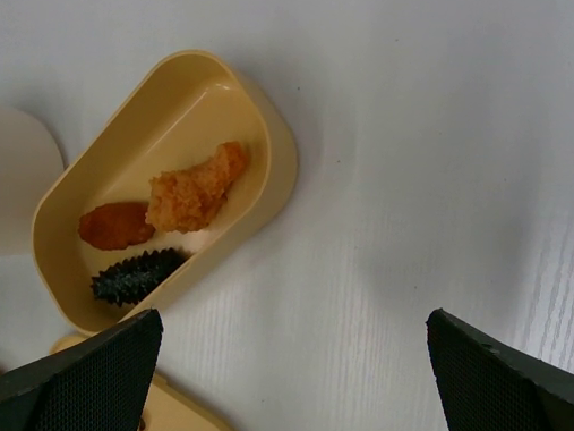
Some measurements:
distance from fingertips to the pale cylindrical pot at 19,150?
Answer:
about 10.3 in
